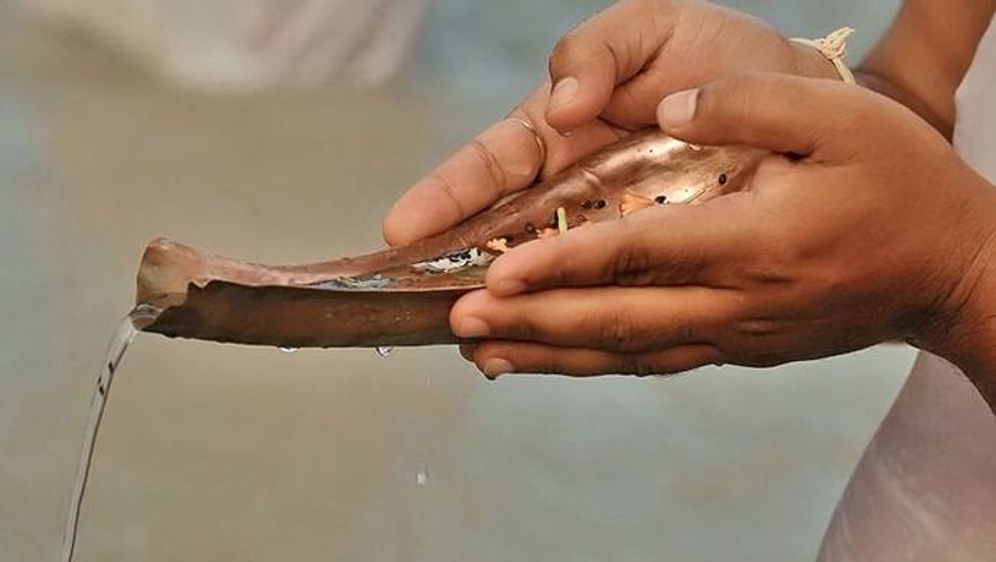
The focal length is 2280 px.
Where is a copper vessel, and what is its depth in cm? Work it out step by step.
Pixel: (422, 265)
Edge pixels: (145, 330), (759, 156)
Size in pixels = sqrt((759 - 145)**2 + (330 - 156)**2) = 638 px
Physical size ~ 17.8 cm
Distance = focal length * physical size / size in pixels = 2280 * 17.8 / 638 = 63.6 cm
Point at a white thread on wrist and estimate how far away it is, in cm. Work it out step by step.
Pixel: (833, 49)
Edge pixels: (820, 38), (853, 83)
Size in pixels = sqrt((853 - 820)**2 + (83 - 38)**2) = 56 px
Physical size ~ 1.8 cm
Distance = focal length * physical size / size in pixels = 2280 * 1.8 / 56 = 73.3 cm
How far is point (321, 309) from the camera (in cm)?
61.6
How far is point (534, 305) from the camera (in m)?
0.628
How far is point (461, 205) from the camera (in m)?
0.688
